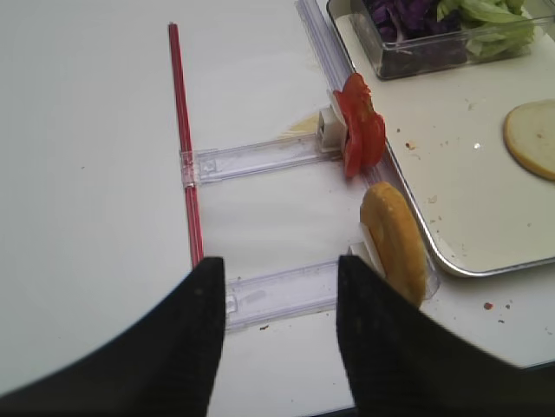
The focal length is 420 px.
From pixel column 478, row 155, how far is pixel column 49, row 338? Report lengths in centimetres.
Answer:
39.5
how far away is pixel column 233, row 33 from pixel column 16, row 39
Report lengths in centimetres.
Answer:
26.6
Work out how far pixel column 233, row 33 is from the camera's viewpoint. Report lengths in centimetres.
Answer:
51.4
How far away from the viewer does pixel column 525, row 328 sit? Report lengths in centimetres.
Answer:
31.7
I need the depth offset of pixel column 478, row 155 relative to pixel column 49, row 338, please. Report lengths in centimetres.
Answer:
7.2
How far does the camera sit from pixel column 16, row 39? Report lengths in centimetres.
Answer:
52.4
